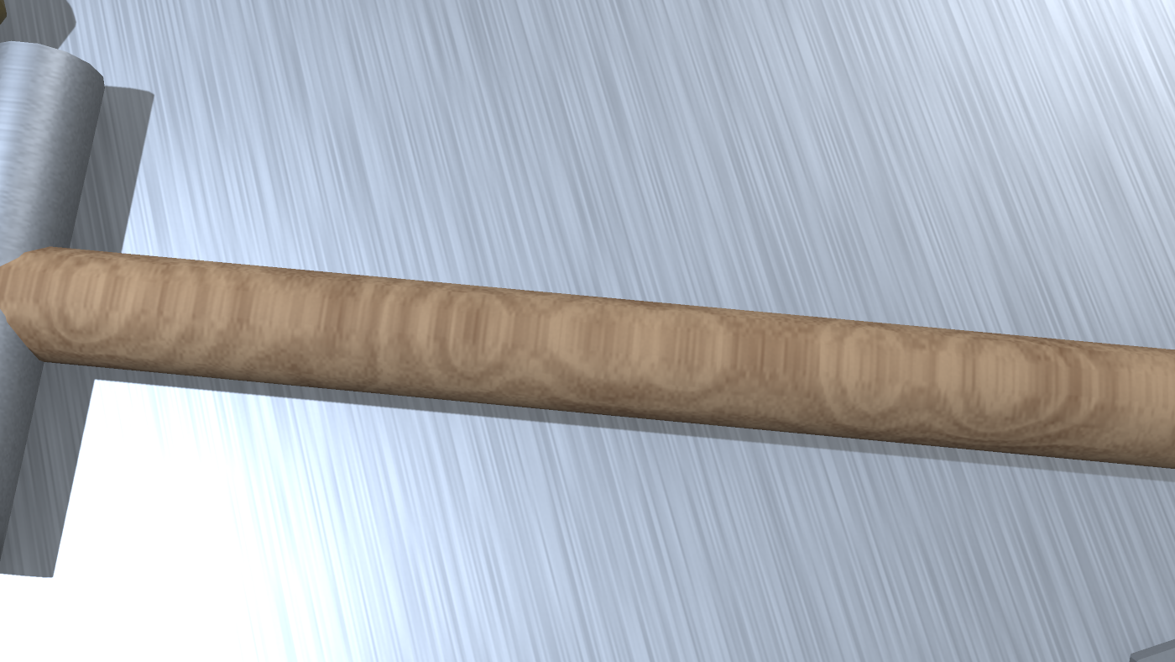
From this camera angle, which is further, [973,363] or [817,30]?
[817,30]

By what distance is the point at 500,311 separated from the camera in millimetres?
315

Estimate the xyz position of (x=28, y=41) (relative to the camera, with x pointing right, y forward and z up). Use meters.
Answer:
(-0.133, 0.363, 0.069)

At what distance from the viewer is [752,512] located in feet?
1.071

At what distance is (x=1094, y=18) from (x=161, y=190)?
0.730 feet

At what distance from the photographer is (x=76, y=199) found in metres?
0.337

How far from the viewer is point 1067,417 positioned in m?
0.308

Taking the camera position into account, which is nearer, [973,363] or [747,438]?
[973,363]

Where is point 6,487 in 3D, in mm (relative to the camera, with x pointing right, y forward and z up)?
(-119, 314, -32)

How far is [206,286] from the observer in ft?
1.038

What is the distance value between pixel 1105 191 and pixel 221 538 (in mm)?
212

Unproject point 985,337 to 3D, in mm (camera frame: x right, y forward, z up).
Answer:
(82, 316, -1)

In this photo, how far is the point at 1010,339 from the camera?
0.316 m

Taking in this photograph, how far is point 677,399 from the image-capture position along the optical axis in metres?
0.313

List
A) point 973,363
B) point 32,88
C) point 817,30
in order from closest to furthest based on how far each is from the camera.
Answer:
point 973,363 → point 32,88 → point 817,30

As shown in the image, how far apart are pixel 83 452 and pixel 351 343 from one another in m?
0.068

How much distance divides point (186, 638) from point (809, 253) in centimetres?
15.9

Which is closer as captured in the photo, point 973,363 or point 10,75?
point 973,363

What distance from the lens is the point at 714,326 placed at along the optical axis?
0.314 metres

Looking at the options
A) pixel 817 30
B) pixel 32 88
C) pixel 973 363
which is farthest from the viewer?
pixel 817 30

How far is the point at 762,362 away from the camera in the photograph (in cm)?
31.0

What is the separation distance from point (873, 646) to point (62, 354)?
0.591 ft

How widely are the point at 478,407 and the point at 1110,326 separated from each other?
0.141 m
